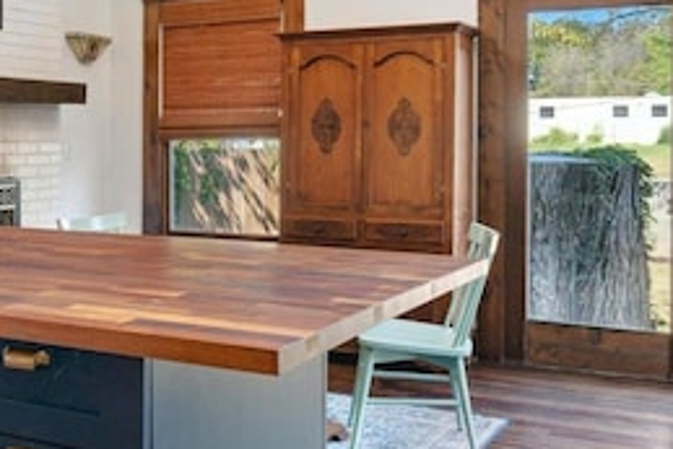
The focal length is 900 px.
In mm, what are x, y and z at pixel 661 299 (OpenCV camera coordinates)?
(1638, 367, 4738)

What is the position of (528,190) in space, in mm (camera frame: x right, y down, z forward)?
(1033, -194, 4945)

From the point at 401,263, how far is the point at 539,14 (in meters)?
3.17

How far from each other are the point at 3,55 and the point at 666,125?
3726mm

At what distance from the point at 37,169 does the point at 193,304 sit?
4283 millimetres

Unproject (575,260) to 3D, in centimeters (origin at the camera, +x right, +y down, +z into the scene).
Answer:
(126, 18, 489)

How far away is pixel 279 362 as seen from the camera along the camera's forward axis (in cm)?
124

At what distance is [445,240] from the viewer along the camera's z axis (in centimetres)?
465

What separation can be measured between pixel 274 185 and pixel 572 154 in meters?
1.83

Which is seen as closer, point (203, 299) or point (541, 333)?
point (203, 299)

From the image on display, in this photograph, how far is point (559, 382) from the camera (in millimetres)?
4690

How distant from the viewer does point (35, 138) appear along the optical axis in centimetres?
545

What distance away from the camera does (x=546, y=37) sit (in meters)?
4.84

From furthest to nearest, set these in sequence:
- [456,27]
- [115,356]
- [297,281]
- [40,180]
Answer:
1. [40,180]
2. [456,27]
3. [297,281]
4. [115,356]

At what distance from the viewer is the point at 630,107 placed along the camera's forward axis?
4.71 m

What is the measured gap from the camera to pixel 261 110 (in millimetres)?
5570

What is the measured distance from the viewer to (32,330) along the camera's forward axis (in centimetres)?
141

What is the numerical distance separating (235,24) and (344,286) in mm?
4110

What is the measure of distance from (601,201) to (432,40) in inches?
48.3

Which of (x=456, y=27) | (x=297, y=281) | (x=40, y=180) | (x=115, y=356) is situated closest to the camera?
(x=115, y=356)

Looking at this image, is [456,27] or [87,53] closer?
[456,27]

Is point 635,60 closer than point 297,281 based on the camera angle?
No

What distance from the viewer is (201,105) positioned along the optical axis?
18.9 feet
